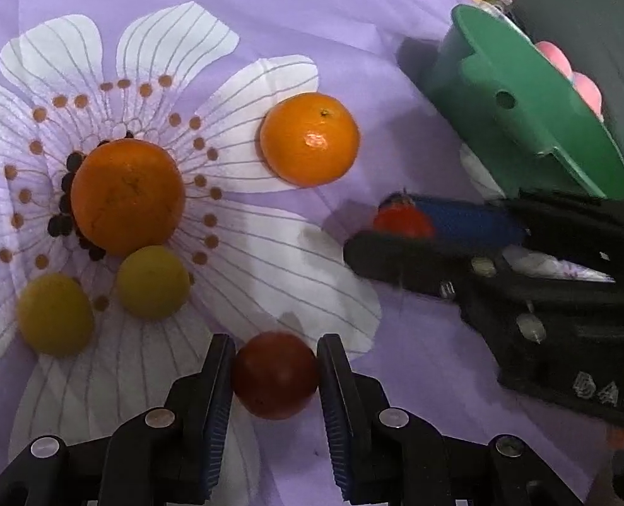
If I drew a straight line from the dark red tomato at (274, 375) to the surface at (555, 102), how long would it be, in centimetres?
37.4
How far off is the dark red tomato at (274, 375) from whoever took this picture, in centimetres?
10.7
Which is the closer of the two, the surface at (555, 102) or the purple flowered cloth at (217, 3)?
purple flowered cloth at (217, 3)
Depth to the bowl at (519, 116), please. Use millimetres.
177
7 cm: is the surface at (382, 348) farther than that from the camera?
yes
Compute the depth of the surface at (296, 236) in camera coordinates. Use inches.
7.0
